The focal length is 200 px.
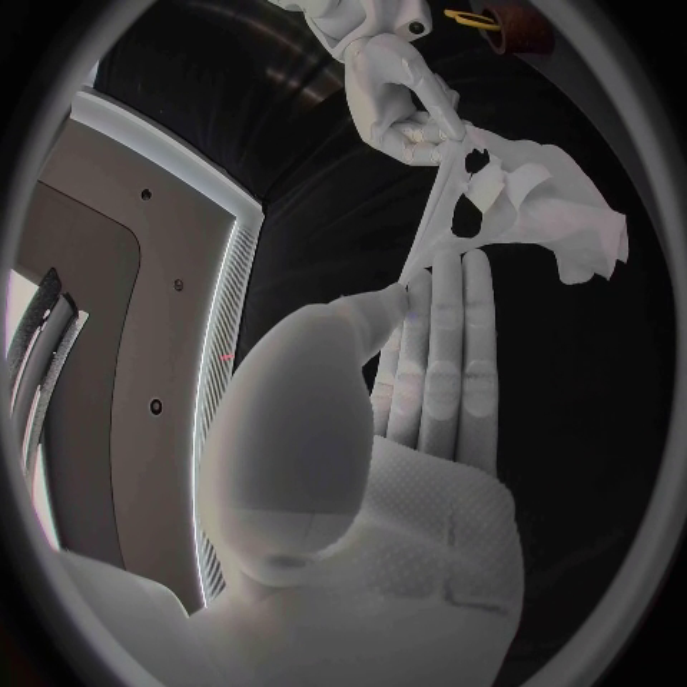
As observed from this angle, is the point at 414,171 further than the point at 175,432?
No

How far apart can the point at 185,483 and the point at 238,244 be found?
54.96 inches

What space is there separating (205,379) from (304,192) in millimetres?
1154

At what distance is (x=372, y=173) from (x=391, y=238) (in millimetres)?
316

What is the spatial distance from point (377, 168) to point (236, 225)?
1.090 meters

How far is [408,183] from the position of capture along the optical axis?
0.599 m

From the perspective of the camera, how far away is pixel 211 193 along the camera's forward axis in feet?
3.373

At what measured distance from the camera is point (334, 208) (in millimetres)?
838

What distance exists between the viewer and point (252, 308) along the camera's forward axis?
1.220 metres

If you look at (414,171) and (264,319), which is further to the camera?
(264,319)

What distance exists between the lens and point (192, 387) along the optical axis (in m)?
1.015

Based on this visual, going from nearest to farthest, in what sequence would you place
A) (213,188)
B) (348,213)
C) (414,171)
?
(414,171) → (348,213) → (213,188)

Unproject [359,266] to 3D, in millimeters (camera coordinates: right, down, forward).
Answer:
(49, -229, 688)

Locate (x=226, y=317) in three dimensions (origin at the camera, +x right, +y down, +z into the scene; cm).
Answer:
(-83.6, -16.1, 121.6)

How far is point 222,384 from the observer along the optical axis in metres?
1.184

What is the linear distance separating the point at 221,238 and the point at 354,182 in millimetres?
989

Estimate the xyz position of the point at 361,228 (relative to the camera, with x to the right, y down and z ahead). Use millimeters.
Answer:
(58, -366, 710)

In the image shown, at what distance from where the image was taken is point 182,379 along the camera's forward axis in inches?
37.71

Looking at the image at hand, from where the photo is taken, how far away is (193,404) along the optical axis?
101.5cm

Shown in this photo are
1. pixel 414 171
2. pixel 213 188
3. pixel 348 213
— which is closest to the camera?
pixel 414 171

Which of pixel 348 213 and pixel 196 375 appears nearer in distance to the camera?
pixel 348 213

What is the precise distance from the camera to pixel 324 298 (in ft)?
2.604

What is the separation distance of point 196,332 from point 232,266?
1.494 feet
